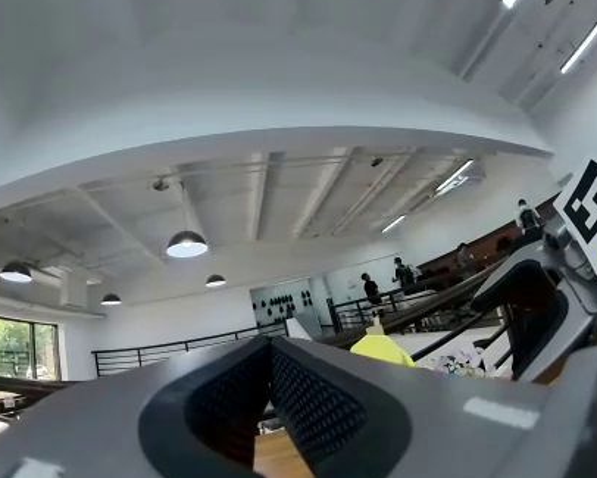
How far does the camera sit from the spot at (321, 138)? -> roughly 144 centimetres
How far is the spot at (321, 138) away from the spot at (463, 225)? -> roughly 636 centimetres
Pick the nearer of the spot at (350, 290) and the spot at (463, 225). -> the spot at (463, 225)
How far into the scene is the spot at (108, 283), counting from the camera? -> roughly 535 centimetres
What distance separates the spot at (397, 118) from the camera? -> roughly 159 centimetres
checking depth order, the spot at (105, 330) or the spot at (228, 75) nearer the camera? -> the spot at (228, 75)
